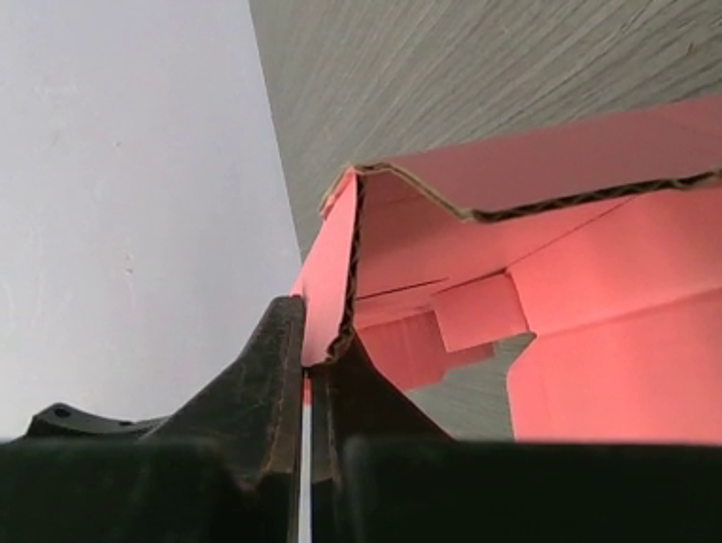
Seen from the camera, of the point at x=40, y=364 and the point at x=607, y=108 the further one is the point at x=40, y=364.
The distance of the point at x=40, y=364 from the point at x=454, y=513 is about 0.753 metres.
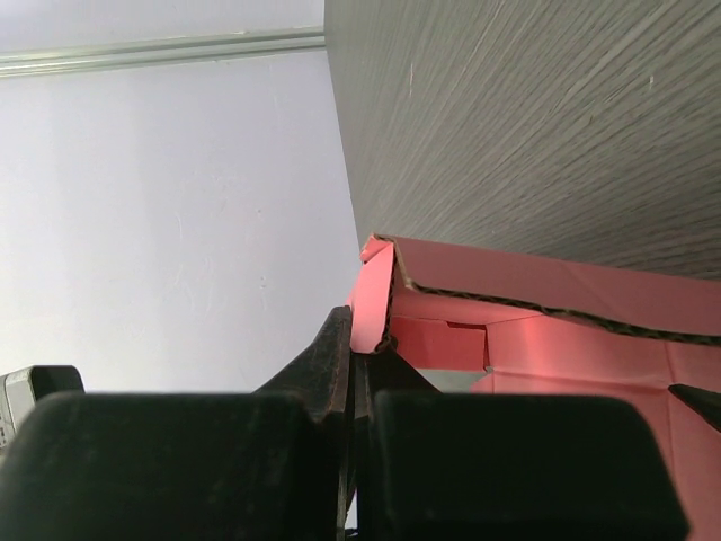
Seen from the camera, of the point at x=124, y=188 and the point at x=401, y=25 the further one is the point at x=124, y=188.
The distance of the point at x=549, y=178 from the point at x=421, y=278 is about 0.081 metres.
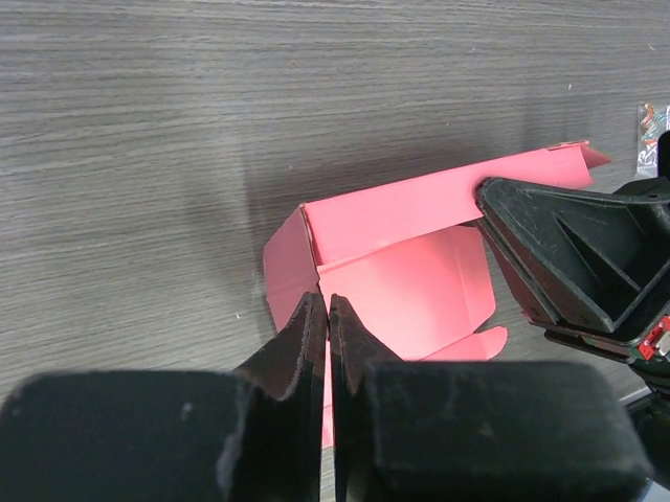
Seen from the camera, of the point at x=557, y=104 and the point at x=341, y=289 the further one is the point at x=557, y=104.
The distance of the point at x=557, y=104 from the point at x=543, y=297 is about 0.175 metres.
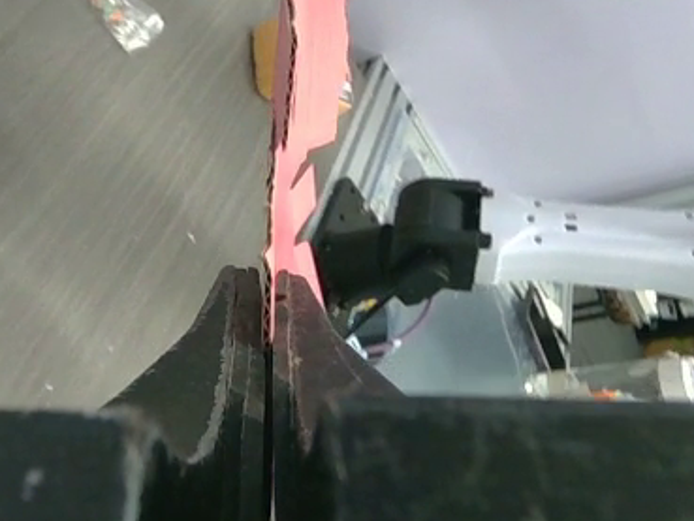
Seen from the camera, of the point at x=4, y=260 and the point at x=138, y=217 the further one is the point at x=138, y=217.
The distance of the point at x=126, y=98 from the point at x=91, y=177 is about 0.072 metres.
